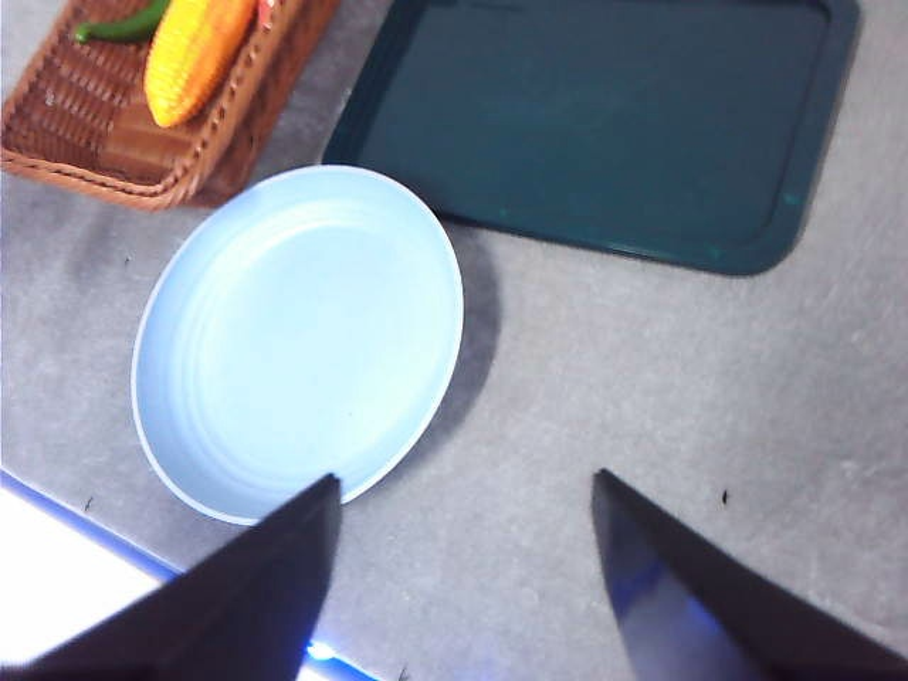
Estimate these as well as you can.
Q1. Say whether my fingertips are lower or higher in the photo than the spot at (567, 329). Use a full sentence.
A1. In the photo, the fingertips appear lower than the spot at (567, 329).

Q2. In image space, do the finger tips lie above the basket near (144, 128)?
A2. Nope.

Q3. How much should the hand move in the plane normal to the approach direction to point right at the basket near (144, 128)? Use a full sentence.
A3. The alignment correction needed for the basket near (144, 128) in the gripper's frame is 8.9 inches to the left and 1.8 inches up.

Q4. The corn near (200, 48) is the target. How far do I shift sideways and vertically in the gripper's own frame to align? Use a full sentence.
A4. The in-plane displacement from the gripper axis to the corn near (200, 48) amounts to 6.5 inches to the left and 3.8 inches up.

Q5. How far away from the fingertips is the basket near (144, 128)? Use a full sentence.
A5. From the fingertips, the distance to the basket near (144, 128) comes to 17.3 inches.

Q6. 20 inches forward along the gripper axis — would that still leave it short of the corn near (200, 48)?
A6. nope

